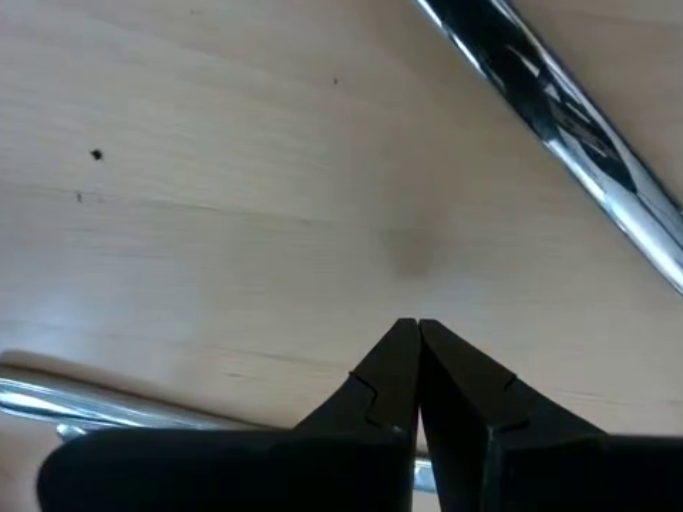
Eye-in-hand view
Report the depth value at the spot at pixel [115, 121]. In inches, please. 3.7in.
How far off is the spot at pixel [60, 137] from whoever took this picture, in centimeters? 9.8cm.
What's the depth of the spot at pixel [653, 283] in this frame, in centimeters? 10.3cm.
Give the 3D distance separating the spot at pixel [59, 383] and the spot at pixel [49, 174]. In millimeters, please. 77mm.
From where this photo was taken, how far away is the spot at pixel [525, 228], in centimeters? 9.8cm.
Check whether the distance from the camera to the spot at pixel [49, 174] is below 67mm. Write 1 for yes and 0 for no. 0
